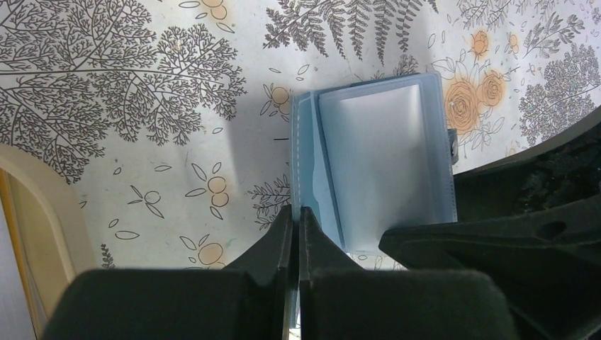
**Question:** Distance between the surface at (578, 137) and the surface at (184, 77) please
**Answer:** around 187 mm

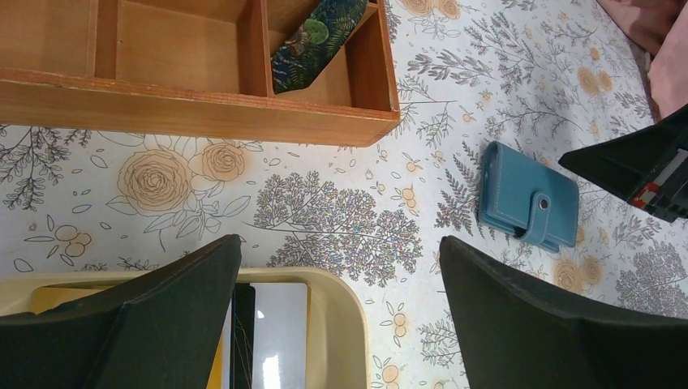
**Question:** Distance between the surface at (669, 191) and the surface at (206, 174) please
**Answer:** around 324 mm

